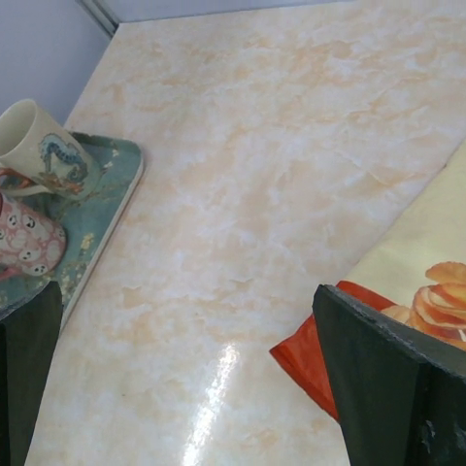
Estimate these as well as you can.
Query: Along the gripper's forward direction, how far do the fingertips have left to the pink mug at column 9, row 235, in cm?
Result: About 26.0 centimeters, forward only.
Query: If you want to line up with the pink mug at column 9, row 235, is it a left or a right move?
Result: Hmm, left.
